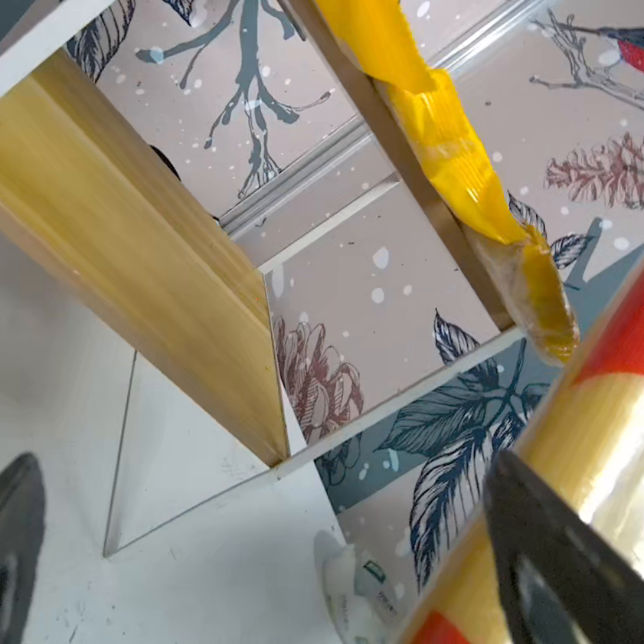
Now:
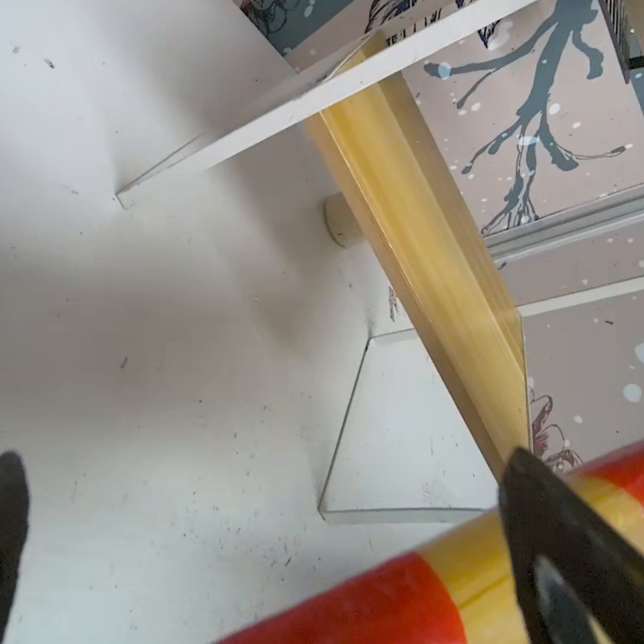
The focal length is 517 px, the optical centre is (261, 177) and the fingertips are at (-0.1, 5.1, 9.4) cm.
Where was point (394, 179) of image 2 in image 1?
[79, 193]
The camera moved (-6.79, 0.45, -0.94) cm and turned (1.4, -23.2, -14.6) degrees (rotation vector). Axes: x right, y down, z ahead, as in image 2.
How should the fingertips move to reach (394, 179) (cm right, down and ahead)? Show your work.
In image 1: (79, 193)
Lens distortion: small
With the camera's turn undone = (79, 193) rotated by (-1.4, 23.2, 14.6) degrees = (293, 187)
Parallax in x = 293 - 394 = -101 px
Pixels from centre = 293 - 261 = 32 px
Depth = (focal length · move right - pixels from centre · move ahead) / parallax = (517 · (-6.79) - 32 · (-0.94)) / (-101) = (-3510.43 - (-30.08)) / (-101) = -3480.35 / (-101) = 34.5 cm
Right of the camera = (x - centre x) · depth / focal length = (394 - 261) · 34.5 / 517 = 8.9 cm
Down from the camera = (y - centre y) · depth / focal length = (179 - 177) · 34.5 / 517 = 0.1 cm
From the fingertips = (right, down, depth) - fingertips = (8.9, 0.1, 34.5) - (-0.1, 5.1, 9.4) = (9.0, -5.0, 25.1) cm
If I closed now, would that point be between the fingertips? no
